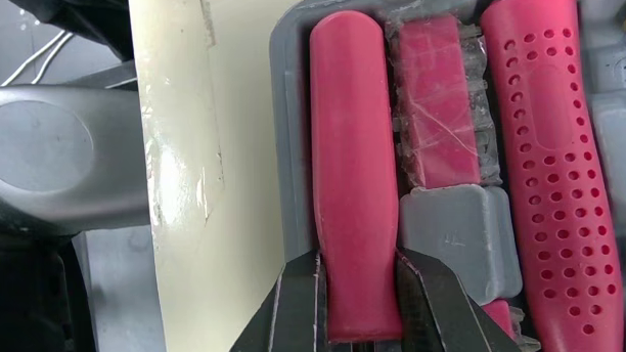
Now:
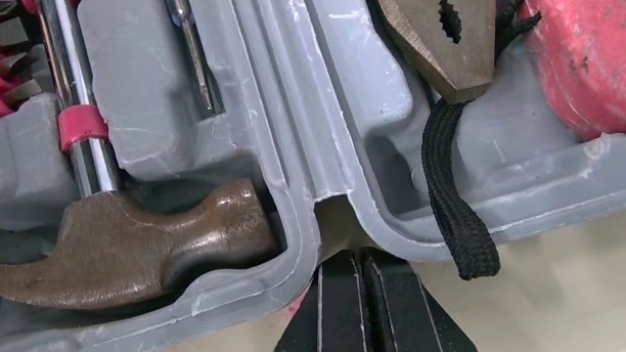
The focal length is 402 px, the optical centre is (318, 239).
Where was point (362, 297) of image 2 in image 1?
on the gripper
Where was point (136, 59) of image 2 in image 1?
out of view
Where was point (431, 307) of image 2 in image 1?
on the gripper
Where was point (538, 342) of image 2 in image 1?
out of view
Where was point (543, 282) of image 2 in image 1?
out of view
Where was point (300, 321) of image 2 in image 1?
on the gripper
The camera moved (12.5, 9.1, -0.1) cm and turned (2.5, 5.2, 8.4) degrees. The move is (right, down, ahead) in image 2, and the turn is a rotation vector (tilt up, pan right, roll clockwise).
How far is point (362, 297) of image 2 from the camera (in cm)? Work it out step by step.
Same point in image 1: it moves with the camera, so can't triangulate
Estimated depth ≈ 7.9 cm
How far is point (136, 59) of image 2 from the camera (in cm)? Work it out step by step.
Same point in image 1: out of view, so can't triangulate
Estimated depth ≈ 9.8 cm
